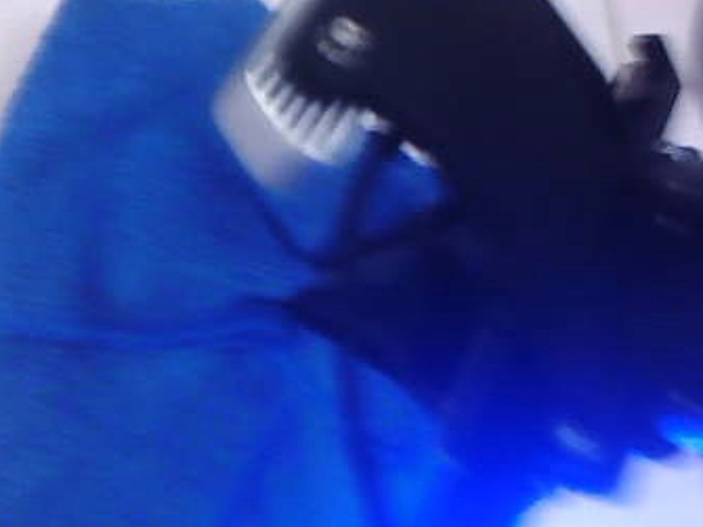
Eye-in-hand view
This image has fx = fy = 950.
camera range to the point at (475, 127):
17 centimetres
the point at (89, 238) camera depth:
25 centimetres
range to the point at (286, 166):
17 centimetres
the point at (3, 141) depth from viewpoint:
24 centimetres
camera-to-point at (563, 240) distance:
18 centimetres
